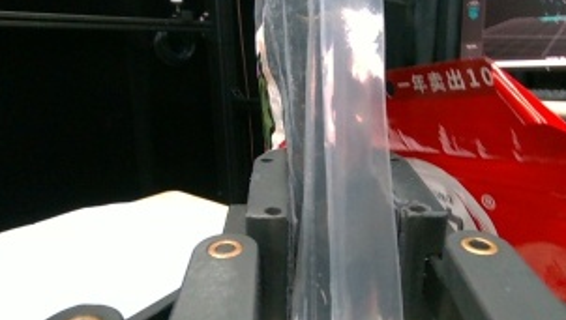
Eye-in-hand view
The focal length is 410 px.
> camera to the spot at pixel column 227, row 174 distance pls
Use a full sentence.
The spot at pixel column 227, row 174 has a depth from the camera of 171 centimetres.
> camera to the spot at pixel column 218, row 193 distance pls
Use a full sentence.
The spot at pixel column 218, row 193 has a depth from the camera of 180 centimetres.
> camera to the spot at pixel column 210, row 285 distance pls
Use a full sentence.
The spot at pixel column 210, row 285 has a depth from the camera of 6 centimetres.
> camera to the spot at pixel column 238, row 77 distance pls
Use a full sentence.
The spot at pixel column 238, row 77 has a depth from the camera of 165 centimetres.
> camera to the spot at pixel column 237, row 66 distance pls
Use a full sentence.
The spot at pixel column 237, row 66 has a depth from the camera of 163 centimetres.
